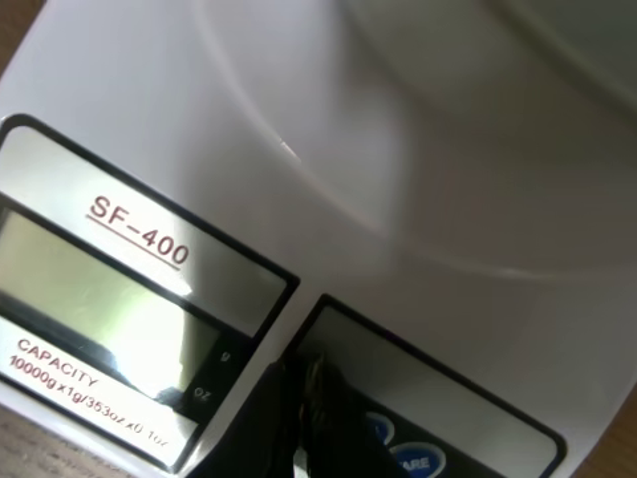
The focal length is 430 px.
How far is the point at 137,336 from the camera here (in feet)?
0.30

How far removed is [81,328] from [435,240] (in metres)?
0.08

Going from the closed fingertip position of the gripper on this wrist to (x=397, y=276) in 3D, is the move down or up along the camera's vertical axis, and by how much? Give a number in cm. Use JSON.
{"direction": "up", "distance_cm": 2.6}

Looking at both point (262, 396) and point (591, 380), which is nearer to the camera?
point (262, 396)

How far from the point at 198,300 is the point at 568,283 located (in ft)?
0.26

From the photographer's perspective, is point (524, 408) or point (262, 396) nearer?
point (262, 396)

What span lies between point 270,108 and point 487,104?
46mm

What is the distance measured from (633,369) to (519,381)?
2.7 centimetres

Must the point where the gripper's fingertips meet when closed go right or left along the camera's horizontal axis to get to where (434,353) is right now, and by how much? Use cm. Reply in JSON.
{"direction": "right", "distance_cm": 2.9}

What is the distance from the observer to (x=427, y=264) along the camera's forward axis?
0.303 feet

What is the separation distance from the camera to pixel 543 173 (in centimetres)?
9.4

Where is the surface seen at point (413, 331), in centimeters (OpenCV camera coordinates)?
(2.0, 2.0, 9.4)

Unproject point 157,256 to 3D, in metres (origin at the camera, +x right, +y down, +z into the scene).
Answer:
(-0.034, 0.004, 0.089)

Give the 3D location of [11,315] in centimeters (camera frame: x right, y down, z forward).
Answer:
(-6.7, 1.7, 9.0)

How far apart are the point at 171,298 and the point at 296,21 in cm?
6.2

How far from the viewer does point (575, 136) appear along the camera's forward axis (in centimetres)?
9.5

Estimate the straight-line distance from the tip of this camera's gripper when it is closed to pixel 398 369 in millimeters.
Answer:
22

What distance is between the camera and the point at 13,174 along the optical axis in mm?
86

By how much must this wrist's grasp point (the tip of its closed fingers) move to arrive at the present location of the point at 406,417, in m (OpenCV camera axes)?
(0.024, 0.006, 0.002)

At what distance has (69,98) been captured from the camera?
84mm

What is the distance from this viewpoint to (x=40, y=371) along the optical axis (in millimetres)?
93

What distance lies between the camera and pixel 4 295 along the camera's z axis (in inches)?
3.52

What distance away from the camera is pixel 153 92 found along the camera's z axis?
0.09m

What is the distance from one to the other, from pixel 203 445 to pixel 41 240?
5.7 centimetres
